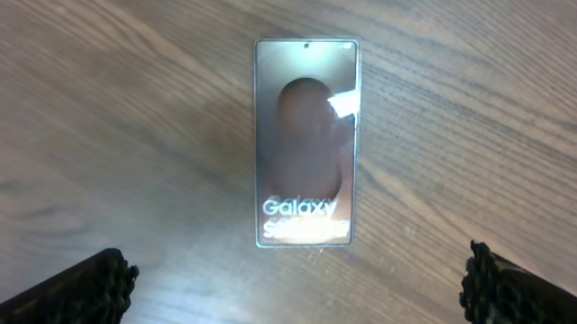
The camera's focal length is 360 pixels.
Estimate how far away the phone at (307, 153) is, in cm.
28.6
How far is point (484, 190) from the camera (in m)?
0.302
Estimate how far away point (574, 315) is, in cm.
6.1
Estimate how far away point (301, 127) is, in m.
0.283
